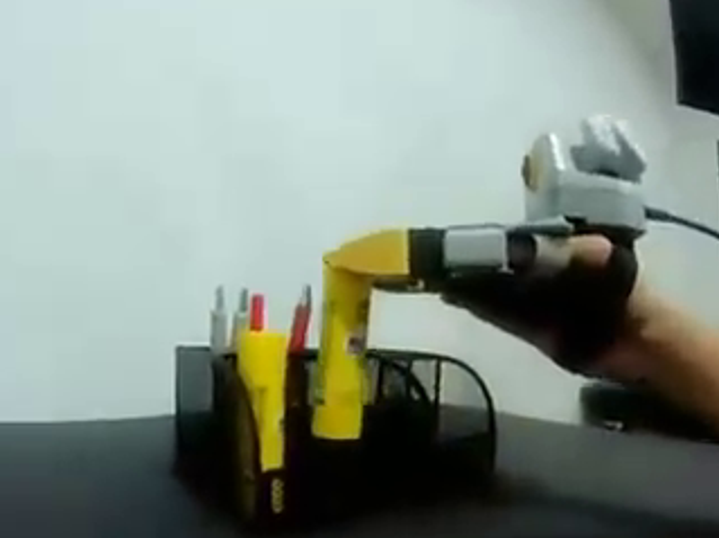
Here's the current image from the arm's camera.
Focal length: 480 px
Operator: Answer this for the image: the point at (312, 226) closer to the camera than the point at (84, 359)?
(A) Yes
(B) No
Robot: (B) No
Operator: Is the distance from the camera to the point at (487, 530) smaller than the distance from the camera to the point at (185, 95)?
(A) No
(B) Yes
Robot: (B) Yes
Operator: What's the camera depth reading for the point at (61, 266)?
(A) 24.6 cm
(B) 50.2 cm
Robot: (B) 50.2 cm
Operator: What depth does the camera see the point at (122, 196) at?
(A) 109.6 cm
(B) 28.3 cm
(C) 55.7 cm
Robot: (C) 55.7 cm
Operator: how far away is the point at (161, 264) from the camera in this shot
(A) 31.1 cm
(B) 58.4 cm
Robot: (B) 58.4 cm
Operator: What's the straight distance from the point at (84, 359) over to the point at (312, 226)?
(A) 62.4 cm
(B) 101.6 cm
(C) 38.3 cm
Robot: (C) 38.3 cm
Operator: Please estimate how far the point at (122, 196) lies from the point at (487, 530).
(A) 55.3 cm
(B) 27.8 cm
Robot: (A) 55.3 cm
